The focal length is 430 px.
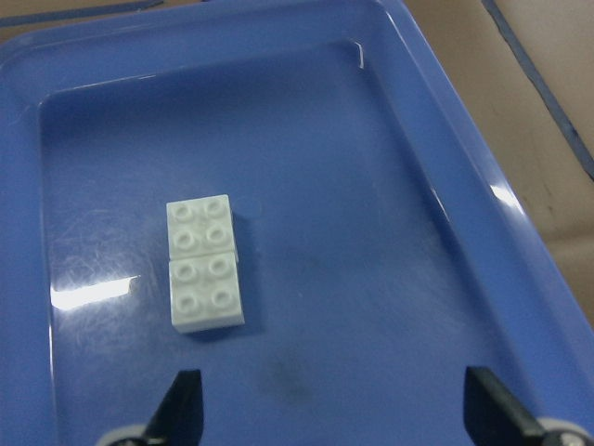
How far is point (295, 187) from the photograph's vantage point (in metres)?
0.253

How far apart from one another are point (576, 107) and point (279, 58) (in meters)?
0.205

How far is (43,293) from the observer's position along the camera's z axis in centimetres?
21.9

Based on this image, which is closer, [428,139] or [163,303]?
[163,303]

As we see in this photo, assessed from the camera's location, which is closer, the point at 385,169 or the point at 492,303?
the point at 492,303

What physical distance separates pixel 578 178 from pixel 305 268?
17.9 cm

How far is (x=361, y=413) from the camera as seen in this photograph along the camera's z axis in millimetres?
201

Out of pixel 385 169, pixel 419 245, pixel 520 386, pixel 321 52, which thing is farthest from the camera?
pixel 321 52

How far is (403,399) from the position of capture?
8.04 inches

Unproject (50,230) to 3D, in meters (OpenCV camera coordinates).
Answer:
(-0.139, 0.006, 0.237)

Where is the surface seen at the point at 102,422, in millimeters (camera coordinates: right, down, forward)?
(-92, 92, 195)

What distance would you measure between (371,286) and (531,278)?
0.076m

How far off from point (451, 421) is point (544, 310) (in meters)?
0.067

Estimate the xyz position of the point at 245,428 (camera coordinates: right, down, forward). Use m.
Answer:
(-0.026, 0.096, 0.196)

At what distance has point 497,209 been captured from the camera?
212 millimetres

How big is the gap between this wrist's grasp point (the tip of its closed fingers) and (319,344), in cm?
5.4

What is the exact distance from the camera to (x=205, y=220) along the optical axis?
0.220m

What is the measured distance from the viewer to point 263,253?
23.5cm

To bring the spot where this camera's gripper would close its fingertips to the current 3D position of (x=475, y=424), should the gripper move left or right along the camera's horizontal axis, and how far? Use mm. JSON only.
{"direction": "right", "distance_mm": 45}

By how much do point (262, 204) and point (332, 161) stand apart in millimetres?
52

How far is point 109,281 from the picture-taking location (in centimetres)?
22.5

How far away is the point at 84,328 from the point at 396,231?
0.561ft

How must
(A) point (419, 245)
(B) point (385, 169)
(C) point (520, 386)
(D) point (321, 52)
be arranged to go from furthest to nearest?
1. (D) point (321, 52)
2. (B) point (385, 169)
3. (A) point (419, 245)
4. (C) point (520, 386)

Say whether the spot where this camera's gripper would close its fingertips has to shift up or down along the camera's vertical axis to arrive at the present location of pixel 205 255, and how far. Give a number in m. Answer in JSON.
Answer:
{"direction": "up", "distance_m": 0.042}

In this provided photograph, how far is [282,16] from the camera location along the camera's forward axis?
0.935ft

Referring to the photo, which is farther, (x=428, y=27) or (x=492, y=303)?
(x=428, y=27)

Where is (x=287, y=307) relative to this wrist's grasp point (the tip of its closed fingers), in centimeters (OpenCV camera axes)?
(-1.9, -1.5, 6.2)
